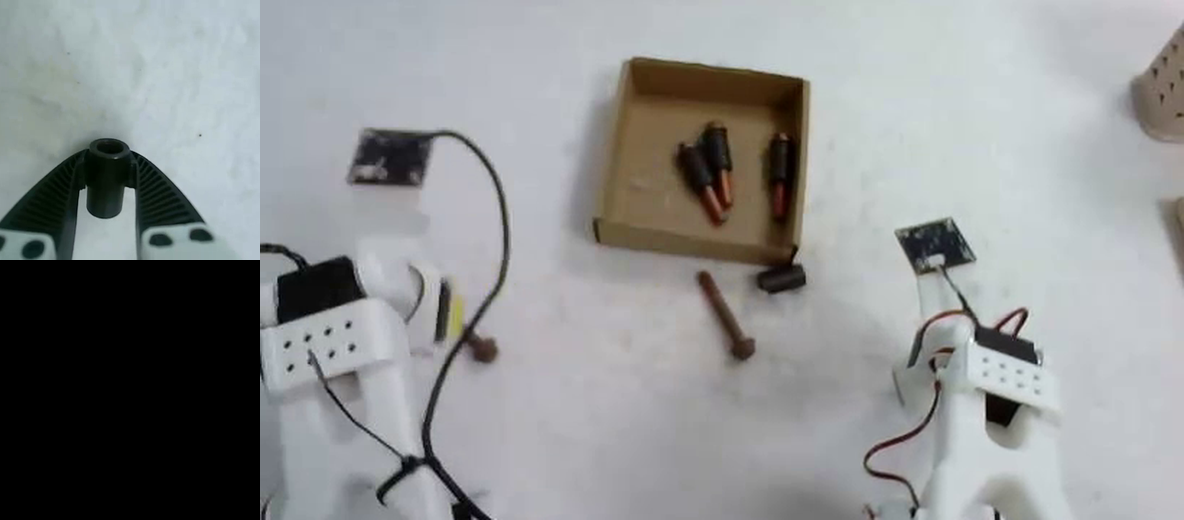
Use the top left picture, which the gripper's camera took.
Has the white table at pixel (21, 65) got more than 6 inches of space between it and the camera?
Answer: no
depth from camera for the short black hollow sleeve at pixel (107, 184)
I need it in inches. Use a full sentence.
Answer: Relative to the camera, the short black hollow sleeve at pixel (107, 184) sits at a depth of 5 inches.
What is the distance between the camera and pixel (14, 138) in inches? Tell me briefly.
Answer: The photo places pixel (14, 138) at a depth of 5 inches.
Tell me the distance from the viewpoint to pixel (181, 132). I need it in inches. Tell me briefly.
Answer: The z-distance from the camera to pixel (181, 132) is 5 inches.
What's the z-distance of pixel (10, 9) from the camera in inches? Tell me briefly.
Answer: The z-distance from the camera to pixel (10, 9) is 4 inches.
